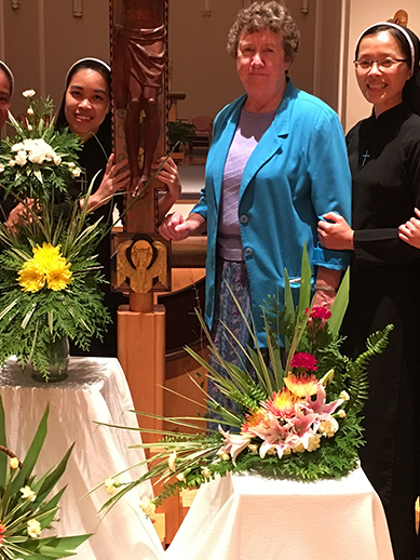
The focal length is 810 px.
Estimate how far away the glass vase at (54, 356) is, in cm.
256.4
